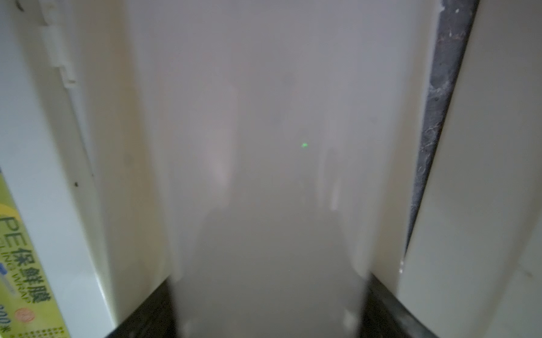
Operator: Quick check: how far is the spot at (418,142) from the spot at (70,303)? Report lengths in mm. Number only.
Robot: 198
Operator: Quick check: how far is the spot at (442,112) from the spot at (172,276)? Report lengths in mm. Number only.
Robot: 167
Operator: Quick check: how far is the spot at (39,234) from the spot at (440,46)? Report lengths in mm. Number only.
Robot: 206
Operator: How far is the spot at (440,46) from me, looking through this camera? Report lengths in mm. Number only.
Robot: 105
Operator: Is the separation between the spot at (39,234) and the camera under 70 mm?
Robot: no
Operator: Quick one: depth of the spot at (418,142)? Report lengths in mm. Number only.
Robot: 122
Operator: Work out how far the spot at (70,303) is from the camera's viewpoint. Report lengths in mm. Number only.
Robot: 97
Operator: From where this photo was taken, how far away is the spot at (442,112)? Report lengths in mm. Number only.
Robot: 118
